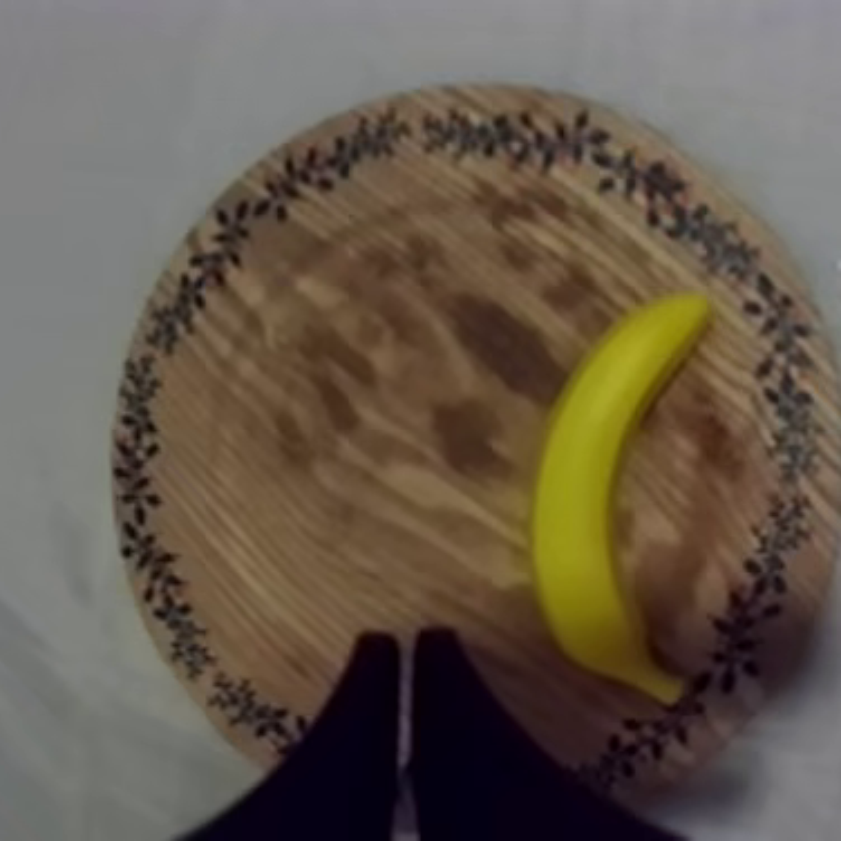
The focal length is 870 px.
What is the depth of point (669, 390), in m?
0.324
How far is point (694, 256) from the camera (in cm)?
31.6
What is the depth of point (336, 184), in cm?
36.9
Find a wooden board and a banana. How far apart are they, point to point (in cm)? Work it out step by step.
Wooden board: at (303, 381), depth ≈ 37.8 cm
Banana: at (573, 502), depth ≈ 30.1 cm
Difference in the image plane ≈ 11.2 cm
Depth difference = 37.8 - 30.1 = 7.7 cm
Distance = √(difference in the image plane² + depth difference²) = √(11.2² + 7.7²) = 13.6 cm
